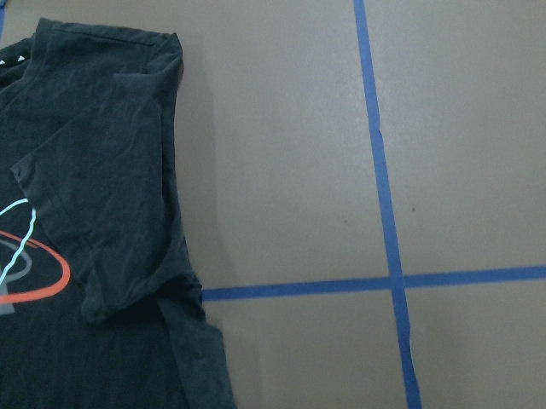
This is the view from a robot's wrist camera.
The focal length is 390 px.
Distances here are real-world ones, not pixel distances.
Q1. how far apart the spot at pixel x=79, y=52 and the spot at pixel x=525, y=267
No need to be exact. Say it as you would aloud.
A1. eighteen inches

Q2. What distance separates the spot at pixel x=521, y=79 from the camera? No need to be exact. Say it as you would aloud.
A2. thirteen inches

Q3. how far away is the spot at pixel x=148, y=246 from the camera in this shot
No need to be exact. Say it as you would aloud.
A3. twelve inches

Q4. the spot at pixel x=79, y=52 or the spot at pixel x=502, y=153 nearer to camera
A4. the spot at pixel x=502, y=153

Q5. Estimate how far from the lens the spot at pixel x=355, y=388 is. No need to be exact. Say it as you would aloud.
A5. eleven inches

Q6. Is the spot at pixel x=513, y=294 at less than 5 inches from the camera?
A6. no

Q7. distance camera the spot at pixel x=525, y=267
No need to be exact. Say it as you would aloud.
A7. eleven inches

